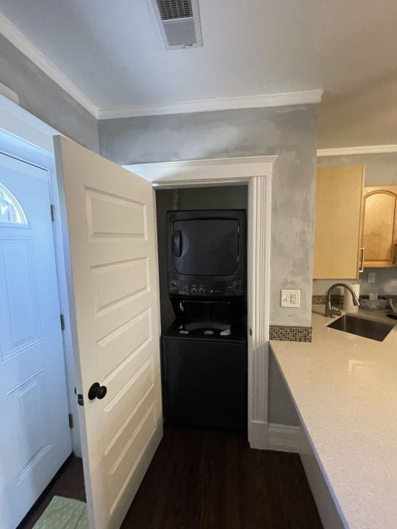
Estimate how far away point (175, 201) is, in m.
2.531
